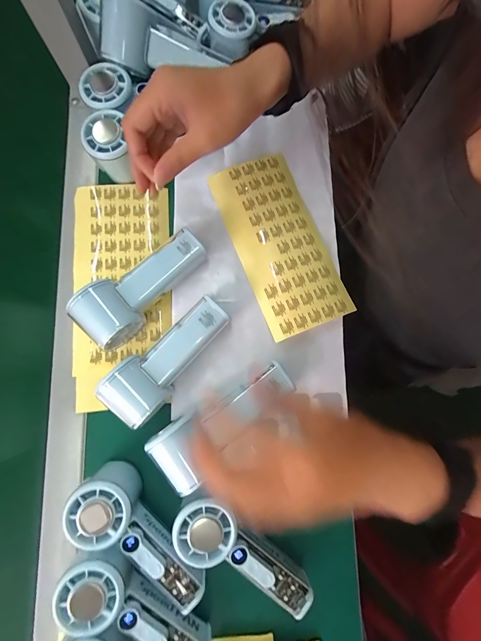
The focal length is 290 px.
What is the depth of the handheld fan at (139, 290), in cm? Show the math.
Opposite edges: (81, 329), (204, 248)
Actual size ≈ 16.1 cm
Size in pixels = sqrt((204 - 81)^2 + (329 - 248)^2) = 147 px
Depth = focal length * actual size / size in pixels = 290 * 16.1 / 147 = 31.8 cm
